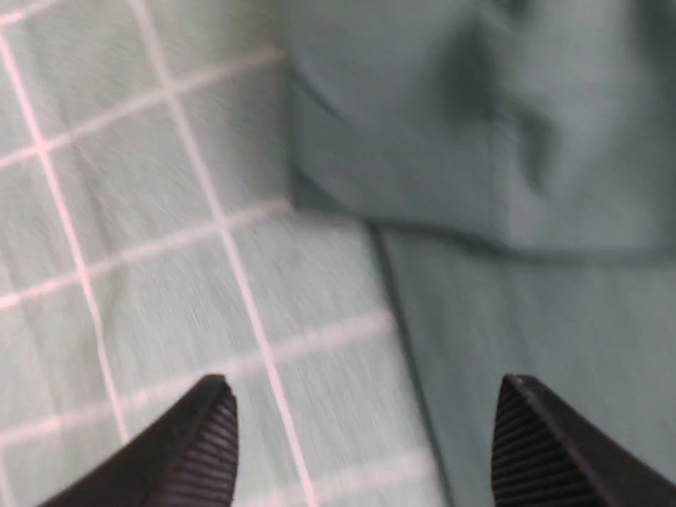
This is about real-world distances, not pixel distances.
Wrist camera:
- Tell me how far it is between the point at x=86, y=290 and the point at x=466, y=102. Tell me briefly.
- Straight line: 12.4cm.
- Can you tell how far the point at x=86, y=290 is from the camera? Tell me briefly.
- 19.4cm or so.
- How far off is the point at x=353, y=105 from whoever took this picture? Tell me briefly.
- Estimated at 17.5cm.
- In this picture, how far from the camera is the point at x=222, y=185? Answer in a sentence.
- I'd say 18.7cm.
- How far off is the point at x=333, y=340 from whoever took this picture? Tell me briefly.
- Close to 18.2cm.
